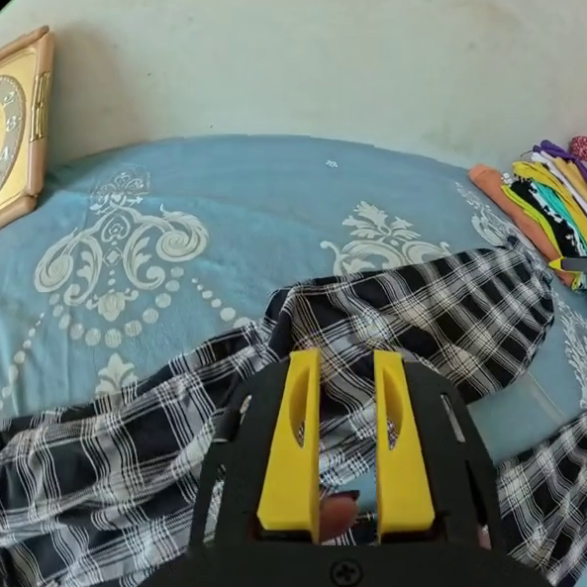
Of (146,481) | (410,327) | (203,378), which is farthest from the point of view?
(410,327)

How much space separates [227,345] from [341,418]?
5.48 inches

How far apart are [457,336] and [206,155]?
57.1 centimetres

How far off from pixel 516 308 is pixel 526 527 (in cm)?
38.6

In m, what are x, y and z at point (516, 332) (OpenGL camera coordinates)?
(0.376, -0.046, -0.372)

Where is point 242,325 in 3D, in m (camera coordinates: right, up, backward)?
(-0.058, -0.034, -0.313)

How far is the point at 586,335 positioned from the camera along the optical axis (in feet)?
1.41

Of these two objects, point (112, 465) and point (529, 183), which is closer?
point (112, 465)

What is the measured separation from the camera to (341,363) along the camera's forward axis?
0.29 metres

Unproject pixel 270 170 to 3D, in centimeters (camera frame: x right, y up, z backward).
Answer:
(-4.9, 23.9, -53.1)

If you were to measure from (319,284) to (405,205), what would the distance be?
32.6cm

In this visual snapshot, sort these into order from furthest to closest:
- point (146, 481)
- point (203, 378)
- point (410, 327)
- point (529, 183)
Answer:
point (529, 183), point (410, 327), point (203, 378), point (146, 481)

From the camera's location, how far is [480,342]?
0.34m

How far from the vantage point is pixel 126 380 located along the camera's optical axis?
10.01 inches

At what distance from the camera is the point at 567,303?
0.49 metres

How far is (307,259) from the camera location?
15.46 inches

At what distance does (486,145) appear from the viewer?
80.0cm

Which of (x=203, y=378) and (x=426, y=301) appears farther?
(x=426, y=301)

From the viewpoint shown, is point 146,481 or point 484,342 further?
point 484,342

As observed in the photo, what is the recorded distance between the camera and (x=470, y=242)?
0.52 meters

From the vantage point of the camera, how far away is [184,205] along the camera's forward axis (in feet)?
1.43

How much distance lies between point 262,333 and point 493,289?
42.9cm

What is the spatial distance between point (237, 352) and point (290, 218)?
0.805 feet
